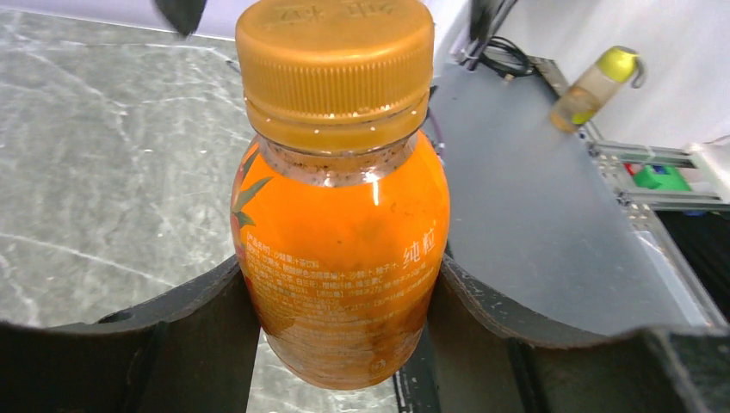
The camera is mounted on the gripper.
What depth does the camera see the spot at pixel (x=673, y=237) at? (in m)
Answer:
around 0.70 m
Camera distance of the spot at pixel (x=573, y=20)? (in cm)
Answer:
around 100 cm
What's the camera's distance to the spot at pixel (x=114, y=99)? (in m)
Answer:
around 0.51 m
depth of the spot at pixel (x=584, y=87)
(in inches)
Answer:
around 28 in
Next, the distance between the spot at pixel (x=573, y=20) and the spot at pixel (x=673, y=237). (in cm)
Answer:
around 64 cm
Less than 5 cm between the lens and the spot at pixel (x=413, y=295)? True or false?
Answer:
false
